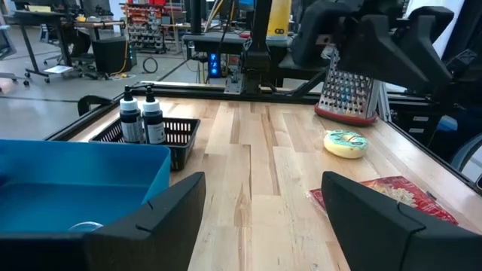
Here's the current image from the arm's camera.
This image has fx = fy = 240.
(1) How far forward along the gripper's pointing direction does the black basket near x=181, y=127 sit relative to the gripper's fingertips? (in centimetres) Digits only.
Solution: 34.7
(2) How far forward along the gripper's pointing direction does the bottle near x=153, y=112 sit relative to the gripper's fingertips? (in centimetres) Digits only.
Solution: 30.1
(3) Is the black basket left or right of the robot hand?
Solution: left
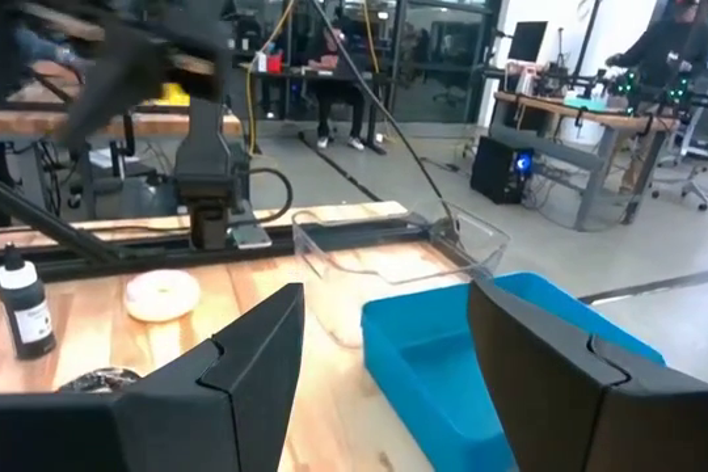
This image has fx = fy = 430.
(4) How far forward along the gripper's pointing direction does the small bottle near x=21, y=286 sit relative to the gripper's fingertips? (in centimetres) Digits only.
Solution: 24.9
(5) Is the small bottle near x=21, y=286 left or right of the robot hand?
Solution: left
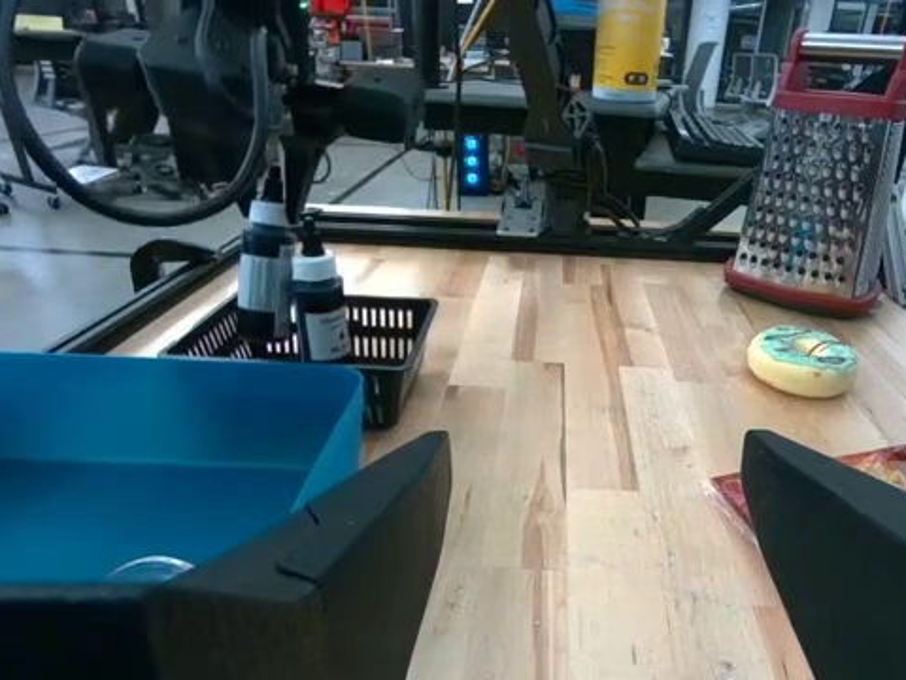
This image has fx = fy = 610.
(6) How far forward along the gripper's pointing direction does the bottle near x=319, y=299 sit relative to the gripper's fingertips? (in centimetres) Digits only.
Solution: 30.2
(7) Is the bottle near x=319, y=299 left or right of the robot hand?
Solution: left
